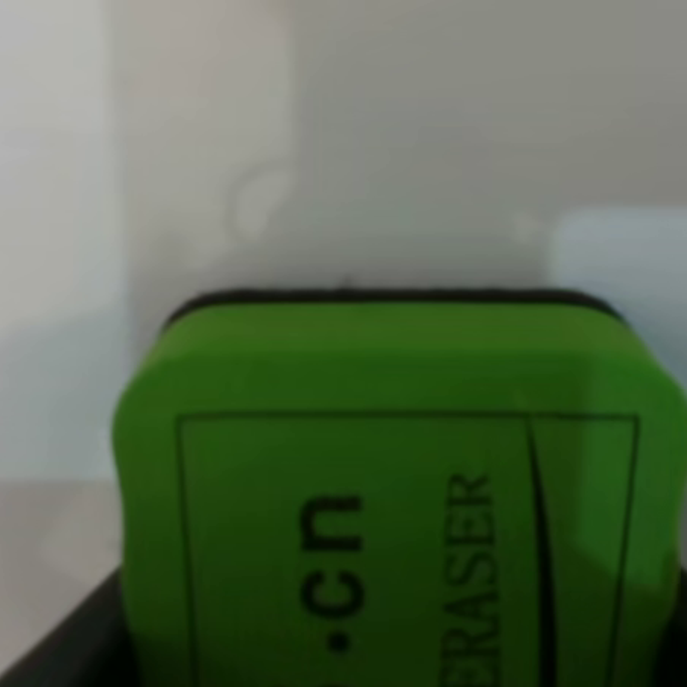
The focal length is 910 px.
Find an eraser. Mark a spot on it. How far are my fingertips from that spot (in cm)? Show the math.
Where the fingertips would meet: pixel (397, 606), depth ≈ 12.0 cm
Eraser: pixel (405, 502), depth ≈ 9.1 cm
Ahead = object depth − fingertip depth = 9.1 − 12.0 = -2.9 cm
Right of the fingertips ≈ 0.0 cm
Down from the fingertips ≈ -1.8 cm
Distance = √(ahead² + right² + down²) = √((-2.9)² + 0.0² + (-1.8)²) = 3.4 cm
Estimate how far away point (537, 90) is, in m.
0.094
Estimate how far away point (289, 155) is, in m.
0.097
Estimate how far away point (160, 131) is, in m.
0.096
